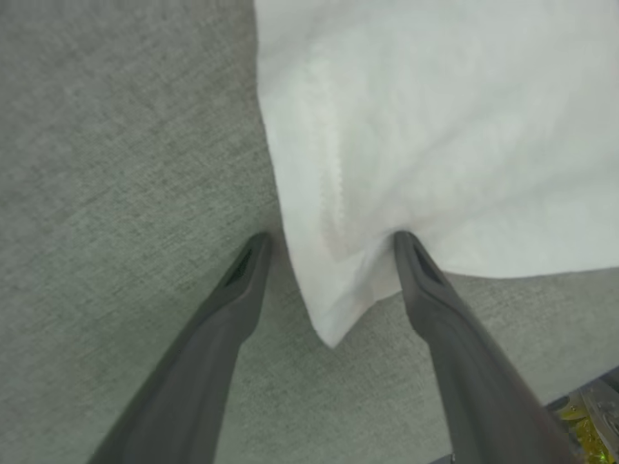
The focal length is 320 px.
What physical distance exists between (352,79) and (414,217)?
4.2 centimetres

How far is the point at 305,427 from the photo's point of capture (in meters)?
0.118

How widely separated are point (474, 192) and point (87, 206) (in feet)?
0.340

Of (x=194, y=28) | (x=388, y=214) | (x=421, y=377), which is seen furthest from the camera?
(x=421, y=377)

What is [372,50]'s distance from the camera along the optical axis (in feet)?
0.234

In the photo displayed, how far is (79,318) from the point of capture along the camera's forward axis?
9.3cm

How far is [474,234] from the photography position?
0.095 m

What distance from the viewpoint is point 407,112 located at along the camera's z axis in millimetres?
76

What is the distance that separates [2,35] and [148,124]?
35 mm

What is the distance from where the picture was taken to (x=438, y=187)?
0.086 metres

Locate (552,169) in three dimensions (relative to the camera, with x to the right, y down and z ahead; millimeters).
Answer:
(71, -19, 88)

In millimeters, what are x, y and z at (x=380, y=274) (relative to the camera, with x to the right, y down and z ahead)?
(22, 13, 97)

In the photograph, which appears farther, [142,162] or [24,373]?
[24,373]

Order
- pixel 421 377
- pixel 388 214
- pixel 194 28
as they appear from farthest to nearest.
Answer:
pixel 421 377 → pixel 388 214 → pixel 194 28

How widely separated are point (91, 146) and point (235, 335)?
0.185 feet

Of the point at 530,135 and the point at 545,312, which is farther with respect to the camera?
the point at 545,312

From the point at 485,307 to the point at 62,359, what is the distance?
13.7cm

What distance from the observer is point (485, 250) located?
0.097 metres

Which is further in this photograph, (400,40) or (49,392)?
(49,392)

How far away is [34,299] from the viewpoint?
0.294 feet

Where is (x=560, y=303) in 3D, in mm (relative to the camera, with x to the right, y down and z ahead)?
(85, 24, 102)

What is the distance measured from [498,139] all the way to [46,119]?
0.370ft

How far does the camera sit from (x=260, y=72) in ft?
0.228
